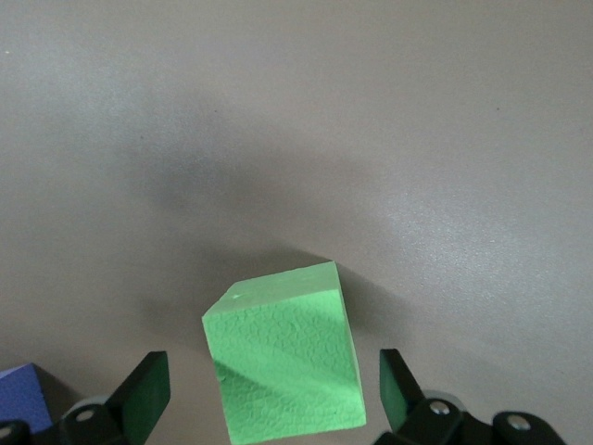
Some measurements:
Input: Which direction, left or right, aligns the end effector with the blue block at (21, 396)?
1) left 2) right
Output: 1
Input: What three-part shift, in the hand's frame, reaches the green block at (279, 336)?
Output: Right by 0.3cm, then up by 1.4cm, then back by 1.2cm.
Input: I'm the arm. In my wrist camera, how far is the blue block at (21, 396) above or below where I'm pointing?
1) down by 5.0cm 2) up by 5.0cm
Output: 1
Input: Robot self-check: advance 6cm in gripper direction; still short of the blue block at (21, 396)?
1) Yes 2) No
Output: 2
